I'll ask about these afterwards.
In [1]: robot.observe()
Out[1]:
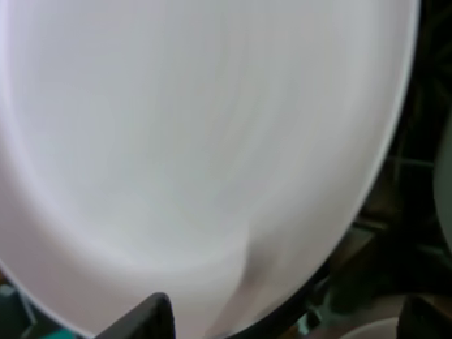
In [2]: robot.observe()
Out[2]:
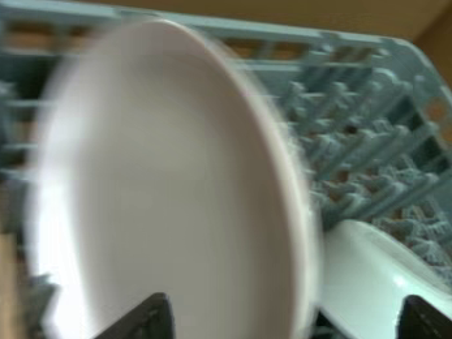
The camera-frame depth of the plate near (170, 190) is 193 mm.
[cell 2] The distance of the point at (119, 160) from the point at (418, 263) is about 206 mm.
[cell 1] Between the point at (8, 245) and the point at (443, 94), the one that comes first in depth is the point at (443, 94).
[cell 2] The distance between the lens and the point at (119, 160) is 218 mm.
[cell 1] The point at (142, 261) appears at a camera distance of 155 mm.
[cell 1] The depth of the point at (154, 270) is 151 mm.
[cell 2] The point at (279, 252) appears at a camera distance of 148 mm.
